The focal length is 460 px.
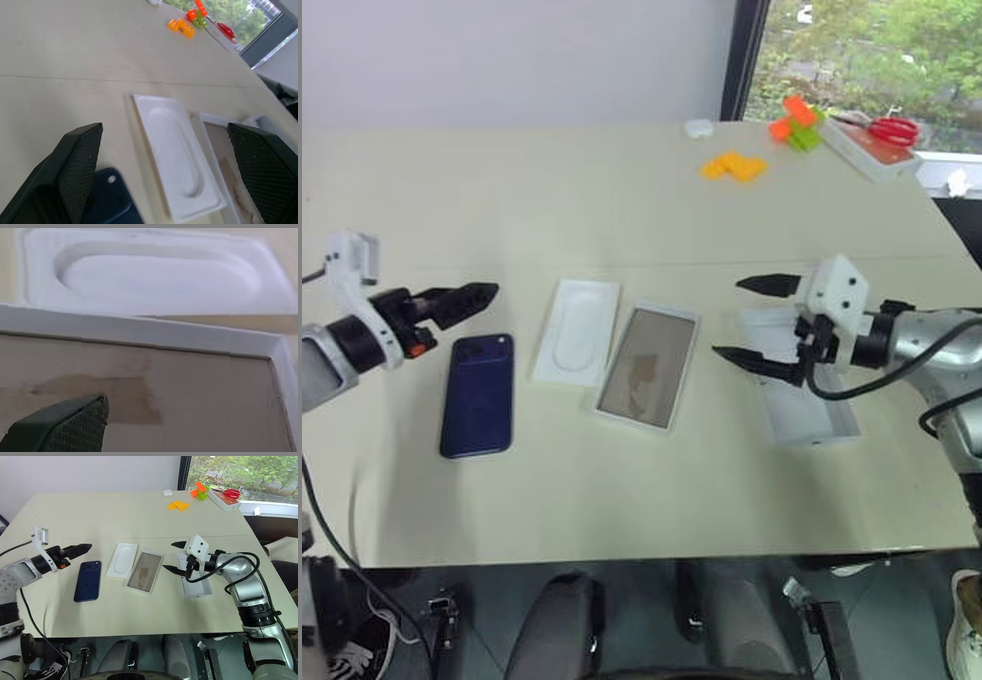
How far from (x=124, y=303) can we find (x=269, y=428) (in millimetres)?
115

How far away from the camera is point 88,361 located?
0.791 ft

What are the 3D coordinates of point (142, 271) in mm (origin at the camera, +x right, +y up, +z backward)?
(-3, 45, -309)

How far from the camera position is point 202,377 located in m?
0.243

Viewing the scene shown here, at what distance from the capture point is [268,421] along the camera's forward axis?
8.93 inches

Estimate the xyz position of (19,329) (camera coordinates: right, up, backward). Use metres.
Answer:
(-0.066, 0.005, -0.249)

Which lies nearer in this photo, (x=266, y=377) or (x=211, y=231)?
(x=266, y=377)

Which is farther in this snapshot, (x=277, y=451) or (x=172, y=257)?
(x=172, y=257)

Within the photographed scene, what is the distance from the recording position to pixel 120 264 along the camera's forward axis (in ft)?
1.024

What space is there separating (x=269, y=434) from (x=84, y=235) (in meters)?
0.186

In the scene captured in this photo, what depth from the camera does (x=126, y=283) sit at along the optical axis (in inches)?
11.66

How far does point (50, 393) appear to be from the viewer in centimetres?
22.3

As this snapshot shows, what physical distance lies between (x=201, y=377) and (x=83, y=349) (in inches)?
2.49

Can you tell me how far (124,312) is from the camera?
0.900ft

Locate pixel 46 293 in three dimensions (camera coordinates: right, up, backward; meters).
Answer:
(-0.057, 0.026, -0.277)

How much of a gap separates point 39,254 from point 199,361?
0.416 feet

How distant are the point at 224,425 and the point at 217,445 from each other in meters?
0.013

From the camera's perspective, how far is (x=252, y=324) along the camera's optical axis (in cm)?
28.1

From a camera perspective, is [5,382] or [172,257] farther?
[172,257]

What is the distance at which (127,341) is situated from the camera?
254 millimetres

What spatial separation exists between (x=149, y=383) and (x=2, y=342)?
0.076 metres
